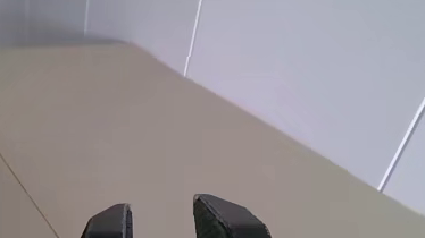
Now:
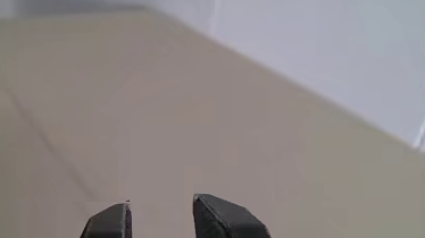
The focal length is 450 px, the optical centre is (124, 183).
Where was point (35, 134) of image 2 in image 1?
[11, 176]
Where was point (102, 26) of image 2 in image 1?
[80, 62]
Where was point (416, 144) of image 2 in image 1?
[379, 188]
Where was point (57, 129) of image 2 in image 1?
[33, 171]
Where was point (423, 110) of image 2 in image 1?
[388, 155]
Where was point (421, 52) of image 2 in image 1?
[384, 100]
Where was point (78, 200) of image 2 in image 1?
out of view
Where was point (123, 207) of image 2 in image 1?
on the gripper
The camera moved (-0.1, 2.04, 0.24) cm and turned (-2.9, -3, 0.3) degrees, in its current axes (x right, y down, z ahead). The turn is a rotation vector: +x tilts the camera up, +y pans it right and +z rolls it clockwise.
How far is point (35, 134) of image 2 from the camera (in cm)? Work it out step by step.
In image 1: (11, 176)
Lens distortion: small
With the camera's turn undone = (11, 176) rotated by (2.9, 3, -0.3) degrees = (35, 154)
Shift in y = 154 − 134 = 20 px
Pixels from centre = 154 − 183 = -29 px
Depth = (focal length × move down − pixels from centre × move ahead) ÷ shift = (450 × 2.04 − (-29) × 0.24) ÷ 20 = (918 − (-6.96)) ÷ 20 = 924.96 ÷ 20 = 46.2 cm
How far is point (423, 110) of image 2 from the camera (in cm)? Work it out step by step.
In image 1: (388, 155)
Lens distortion: too large to triangulate
Depth ≈ 47.9 cm
